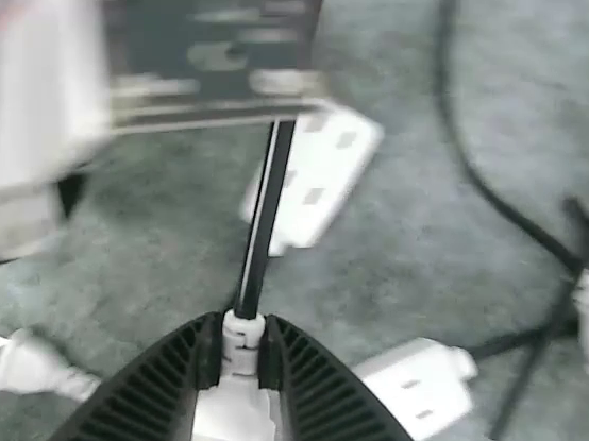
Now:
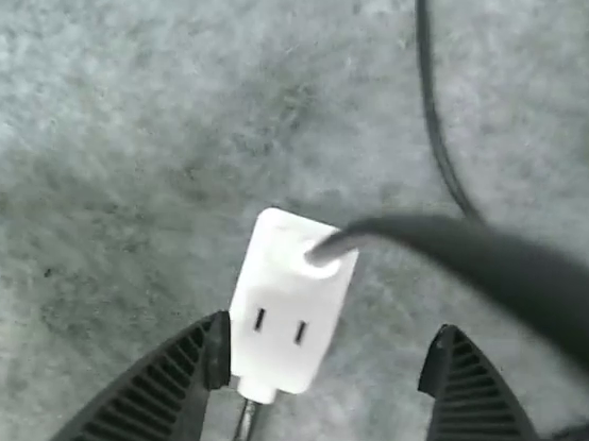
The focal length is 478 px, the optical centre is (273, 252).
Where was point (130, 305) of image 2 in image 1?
[171, 200]
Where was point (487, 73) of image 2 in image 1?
[484, 45]
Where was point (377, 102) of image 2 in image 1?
[396, 56]
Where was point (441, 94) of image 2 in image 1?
[447, 56]
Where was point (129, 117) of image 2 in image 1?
hidden
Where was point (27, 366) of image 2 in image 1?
[76, 242]
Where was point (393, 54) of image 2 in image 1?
[413, 20]
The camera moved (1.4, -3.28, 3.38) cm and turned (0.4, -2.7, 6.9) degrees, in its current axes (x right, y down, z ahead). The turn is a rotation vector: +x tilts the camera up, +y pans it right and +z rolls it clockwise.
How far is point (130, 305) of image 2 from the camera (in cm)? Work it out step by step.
In image 1: (171, 200)
Lens distortion: small
Without the rotation = (171, 200) rotated by (-0.4, 2.7, -6.9) degrees = (189, 215)
Shift in y = 215 - 305 = -90 px
Pixels from centre = 215 - 252 = -37 px
Depth = (focal length · move down - pixels from centre · move ahead) / shift = (478 · (-3.28) - (-37) · 3.38) / (-90) = (-1567.84 - (-125.06)) / (-90) = -1442.78 / (-90) = 16.0 cm
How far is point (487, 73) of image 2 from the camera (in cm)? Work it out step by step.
In image 1: (484, 45)
Lens distortion: small
Without the rotation = (484, 45) rotated by (-0.4, 2.7, -6.9) degrees = (484, 19)
Shift in y = 19 - 73 = -54 px
Pixels from centre = 19 - 252 = -233 px
Depth = (focal length · move down - pixels from centre · move ahead) / shift = (478 · (-3.28) - (-233) · 3.38) / (-54) = (-1567.84 - (-787.54)) / (-54) = -780.3 / (-54) = 14.4 cm
